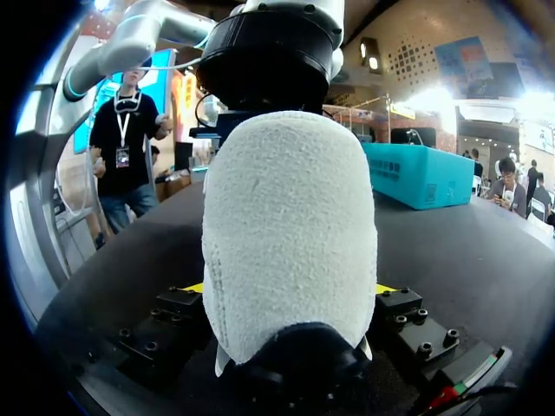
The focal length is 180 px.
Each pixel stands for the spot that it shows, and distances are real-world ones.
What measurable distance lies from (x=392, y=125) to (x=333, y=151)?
652.9 cm

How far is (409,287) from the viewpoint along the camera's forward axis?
139 millimetres

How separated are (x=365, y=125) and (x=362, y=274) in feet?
21.073

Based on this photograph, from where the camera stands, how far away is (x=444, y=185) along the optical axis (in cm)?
32.1

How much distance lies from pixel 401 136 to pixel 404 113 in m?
0.816

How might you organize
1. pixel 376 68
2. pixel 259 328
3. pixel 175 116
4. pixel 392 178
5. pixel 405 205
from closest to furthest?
pixel 259 328, pixel 405 205, pixel 392 178, pixel 175 116, pixel 376 68

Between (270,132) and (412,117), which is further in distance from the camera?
(412,117)

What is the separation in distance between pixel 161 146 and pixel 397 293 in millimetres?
4361

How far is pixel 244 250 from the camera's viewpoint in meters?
0.050

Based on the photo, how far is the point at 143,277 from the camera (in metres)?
0.151

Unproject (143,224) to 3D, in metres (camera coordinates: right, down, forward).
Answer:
(-0.315, 0.023, 0.299)

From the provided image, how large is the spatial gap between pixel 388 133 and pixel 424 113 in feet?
4.896

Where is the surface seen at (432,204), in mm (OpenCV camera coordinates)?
(335, -20, 334)

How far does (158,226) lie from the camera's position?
0.947ft

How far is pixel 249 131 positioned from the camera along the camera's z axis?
0.176 feet

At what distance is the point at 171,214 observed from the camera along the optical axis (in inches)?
13.97

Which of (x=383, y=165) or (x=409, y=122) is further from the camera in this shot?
(x=409, y=122)

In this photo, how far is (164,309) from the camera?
0.060 meters

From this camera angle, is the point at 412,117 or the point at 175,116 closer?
the point at 175,116

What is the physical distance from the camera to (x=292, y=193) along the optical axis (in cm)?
5.1

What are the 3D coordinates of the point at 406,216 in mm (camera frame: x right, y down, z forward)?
(228, 6, 307)

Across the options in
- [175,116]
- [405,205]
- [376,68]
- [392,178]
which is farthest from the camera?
[376,68]

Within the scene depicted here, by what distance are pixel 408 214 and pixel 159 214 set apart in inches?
21.96
